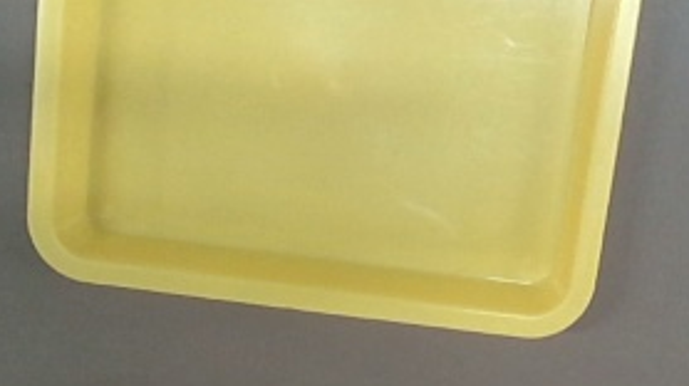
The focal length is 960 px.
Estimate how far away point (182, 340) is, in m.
0.594
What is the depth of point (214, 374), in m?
0.598
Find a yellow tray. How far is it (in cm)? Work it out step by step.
Pixel: (318, 110)
Endpoints: (36, 40), (623, 119)
Size in pixels = √((623 - 36)² + (119 - 40)²) = 592 px
Real size ≈ 33.2 cm
Distance = focal length × real size / size in pixels = 960 × 33.2 / 592 = 53.8 cm
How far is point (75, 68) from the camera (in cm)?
55.0
